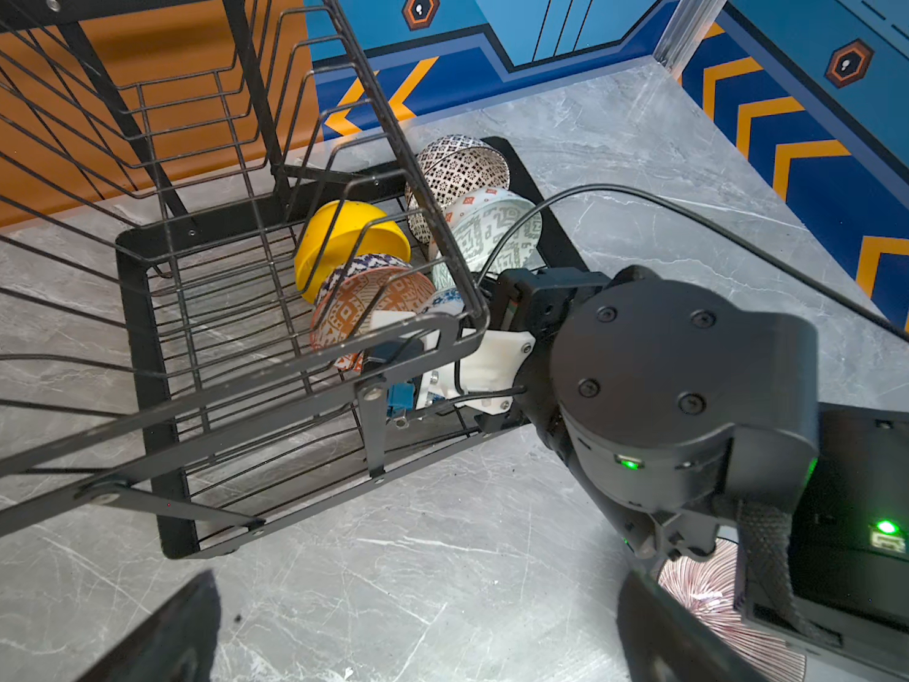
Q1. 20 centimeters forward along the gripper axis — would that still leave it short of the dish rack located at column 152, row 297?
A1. Yes

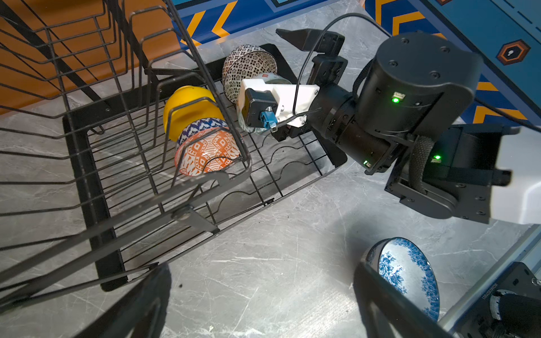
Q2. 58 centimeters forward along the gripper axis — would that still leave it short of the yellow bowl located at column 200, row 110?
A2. No

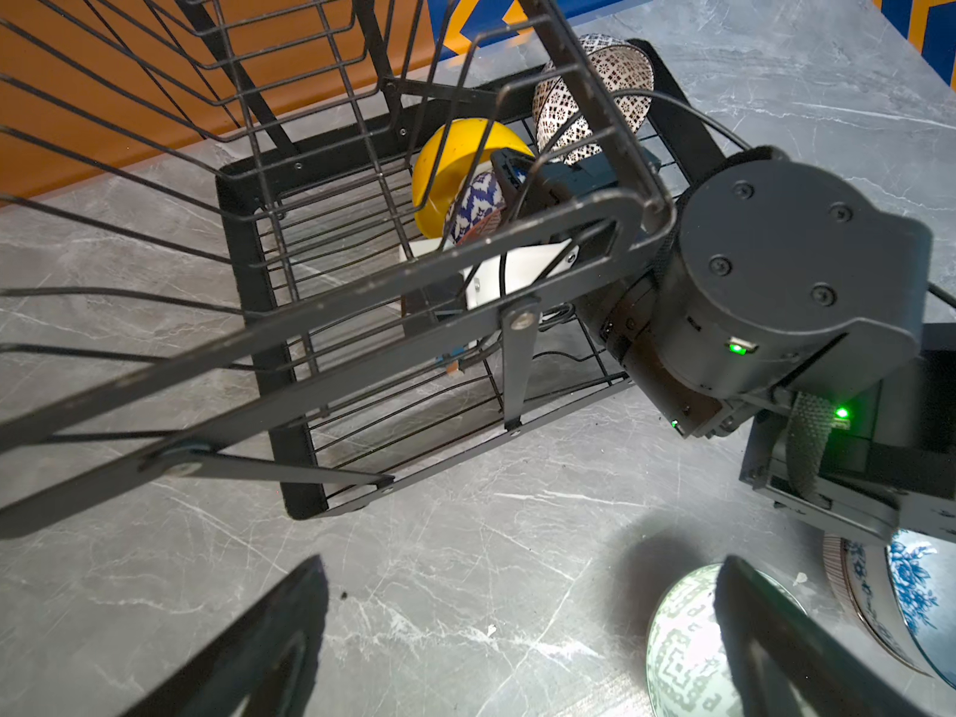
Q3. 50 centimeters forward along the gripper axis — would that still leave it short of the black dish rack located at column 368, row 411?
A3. No

